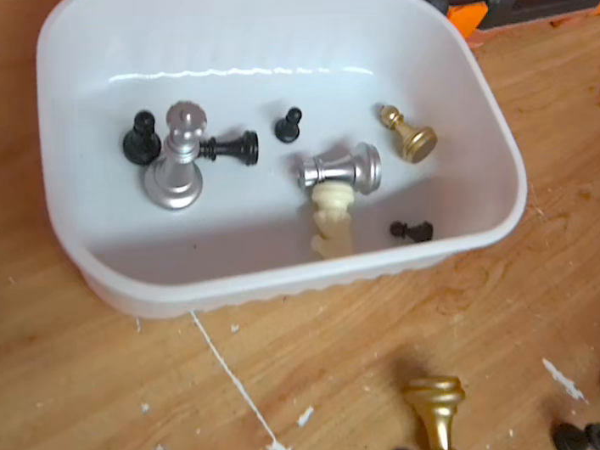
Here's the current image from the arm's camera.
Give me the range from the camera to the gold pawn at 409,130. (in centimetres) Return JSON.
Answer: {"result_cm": 36.6}
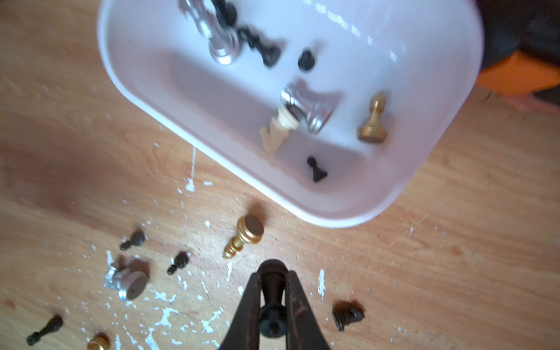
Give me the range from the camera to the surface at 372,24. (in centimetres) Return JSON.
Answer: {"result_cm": 17.6}
